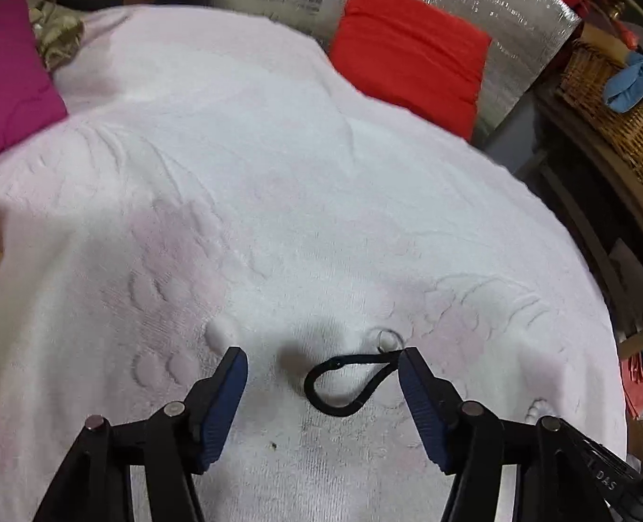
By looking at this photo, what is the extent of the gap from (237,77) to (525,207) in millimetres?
504

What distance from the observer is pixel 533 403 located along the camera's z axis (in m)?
0.170

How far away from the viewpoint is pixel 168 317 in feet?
0.430

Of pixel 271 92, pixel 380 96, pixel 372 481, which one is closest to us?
pixel 372 481

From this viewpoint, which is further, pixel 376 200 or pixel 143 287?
pixel 376 200

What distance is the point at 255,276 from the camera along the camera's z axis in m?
0.162

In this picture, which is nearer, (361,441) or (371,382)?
(361,441)

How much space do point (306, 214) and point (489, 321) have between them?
168 millimetres

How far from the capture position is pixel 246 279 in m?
0.159

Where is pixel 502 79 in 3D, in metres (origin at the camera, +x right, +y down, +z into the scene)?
(0.556, -0.571, 0.630)

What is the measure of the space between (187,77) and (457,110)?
1.925 feet

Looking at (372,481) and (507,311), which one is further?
(507,311)

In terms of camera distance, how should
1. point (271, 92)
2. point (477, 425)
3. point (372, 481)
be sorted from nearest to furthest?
1. point (477, 425)
2. point (372, 481)
3. point (271, 92)

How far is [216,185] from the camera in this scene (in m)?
0.194

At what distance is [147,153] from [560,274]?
540 millimetres

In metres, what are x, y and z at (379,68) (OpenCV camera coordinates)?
(0.124, -0.415, 0.510)

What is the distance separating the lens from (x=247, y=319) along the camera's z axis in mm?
146

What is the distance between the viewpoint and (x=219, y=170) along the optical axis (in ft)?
0.673

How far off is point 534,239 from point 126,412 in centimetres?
49.6

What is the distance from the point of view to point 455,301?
0.664 ft

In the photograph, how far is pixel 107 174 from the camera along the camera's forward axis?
16.3 cm

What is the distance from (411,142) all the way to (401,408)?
0.339m

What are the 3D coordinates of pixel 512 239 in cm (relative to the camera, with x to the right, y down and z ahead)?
(24.4, -3.1, 31.0)
